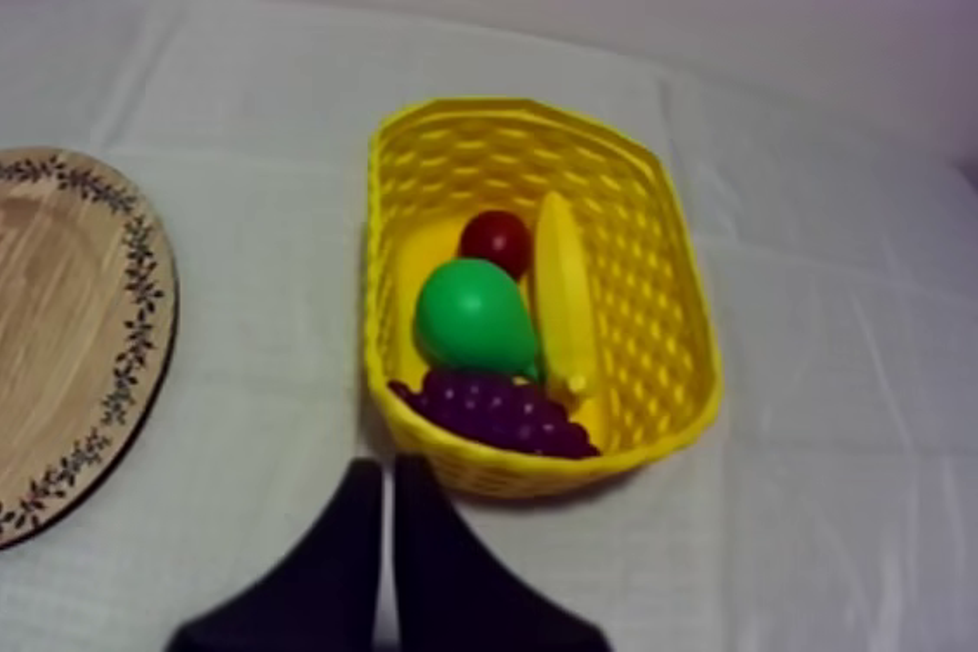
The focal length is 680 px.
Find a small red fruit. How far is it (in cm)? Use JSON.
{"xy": [495, 238], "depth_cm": 40.7}
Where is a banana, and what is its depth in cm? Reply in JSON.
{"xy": [562, 306], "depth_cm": 39.2}
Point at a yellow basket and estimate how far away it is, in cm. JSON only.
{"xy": [474, 155], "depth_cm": 40.9}
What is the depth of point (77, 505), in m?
0.34
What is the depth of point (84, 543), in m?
0.33
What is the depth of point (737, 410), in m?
0.42
